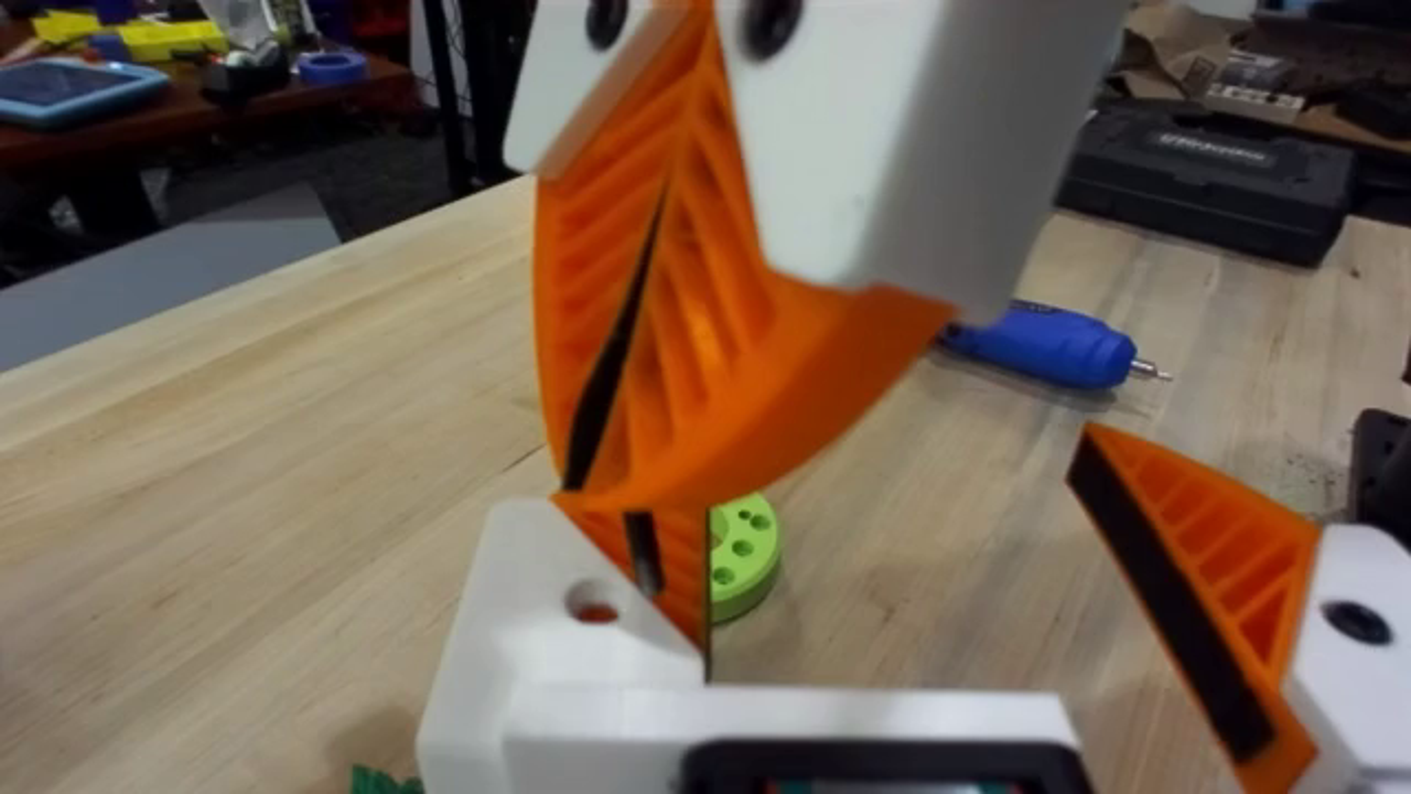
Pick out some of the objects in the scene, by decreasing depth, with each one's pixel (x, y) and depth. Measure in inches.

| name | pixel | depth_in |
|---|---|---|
| blue tape roll | [331, 67] | 54.1 |
| blue tablet | [54, 93] | 48.1 |
| black plastic part | [1381, 109] | 43.6 |
| black plastic part | [1279, 199] | 26.7 |
| blue screwdriver | [1068, 349] | 19.8 |
| black plastic part | [1381, 457] | 17.3 |
| green round plastic part | [746, 530] | 15.2 |
| black plastic part | [1356, 620] | 3.5 |

